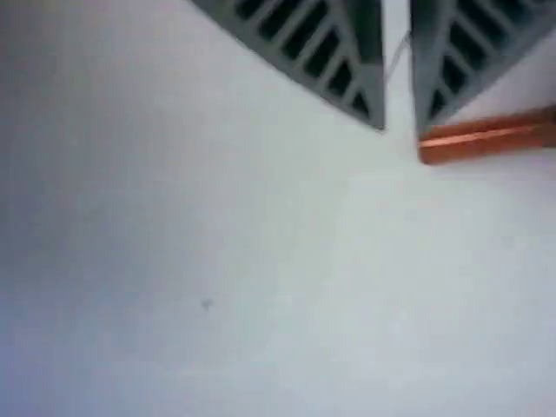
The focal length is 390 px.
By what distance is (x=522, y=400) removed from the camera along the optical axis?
205 millimetres
